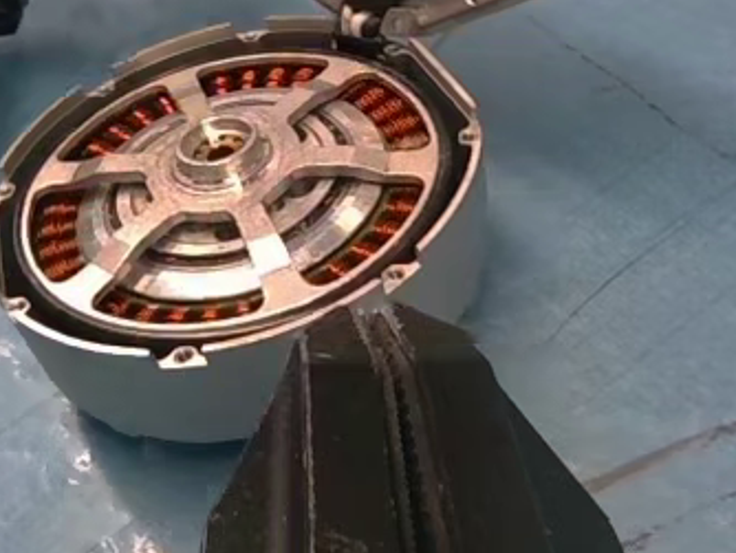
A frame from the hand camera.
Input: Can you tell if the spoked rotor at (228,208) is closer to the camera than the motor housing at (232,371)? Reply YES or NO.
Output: NO
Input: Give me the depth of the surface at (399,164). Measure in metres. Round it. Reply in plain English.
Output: The camera sees the surface at (399,164) at a depth of 0.16 metres.
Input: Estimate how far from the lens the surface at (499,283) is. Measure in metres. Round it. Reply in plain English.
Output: Seen from the camera, the surface at (499,283) lies at a depth of 0.18 metres.
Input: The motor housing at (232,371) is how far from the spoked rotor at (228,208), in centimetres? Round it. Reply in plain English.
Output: In the real scene, the spoked rotor at (228,208) and the motor housing at (232,371) are separated by 4 centimetres, point to point.
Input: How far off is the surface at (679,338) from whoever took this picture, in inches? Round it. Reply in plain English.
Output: The surface at (679,338) lies at roughly 6 inches from the camera.
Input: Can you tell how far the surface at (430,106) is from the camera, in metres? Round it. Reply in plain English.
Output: Seen from the camera, the surface at (430,106) lies at a depth of 0.17 metres.
